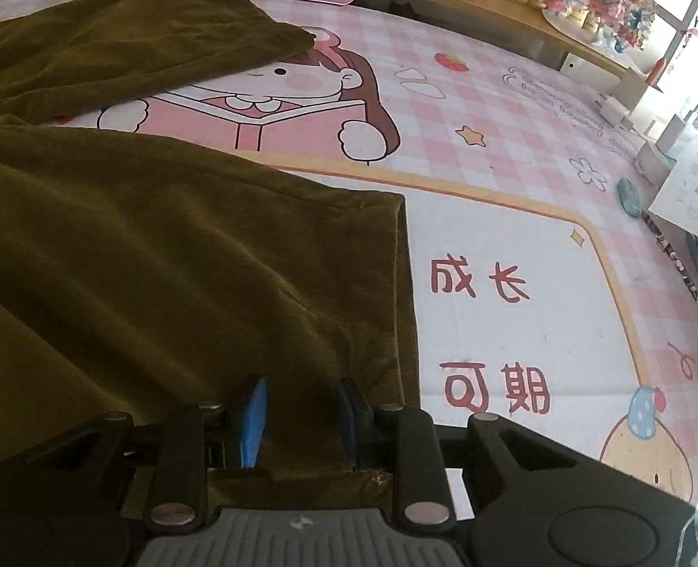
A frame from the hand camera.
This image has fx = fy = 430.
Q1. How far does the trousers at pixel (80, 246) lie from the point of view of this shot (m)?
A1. Estimated at 0.158 m.

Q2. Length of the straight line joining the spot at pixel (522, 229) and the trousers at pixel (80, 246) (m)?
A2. They're about 0.252 m apart.

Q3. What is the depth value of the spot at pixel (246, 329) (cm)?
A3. The spot at pixel (246, 329) sits about 15.3 cm away.

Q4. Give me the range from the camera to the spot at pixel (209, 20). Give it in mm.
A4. Approximately 323 mm.

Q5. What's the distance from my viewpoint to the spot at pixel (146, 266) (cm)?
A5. It's about 15.5 cm away.

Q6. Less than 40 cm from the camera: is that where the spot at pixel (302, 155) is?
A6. yes

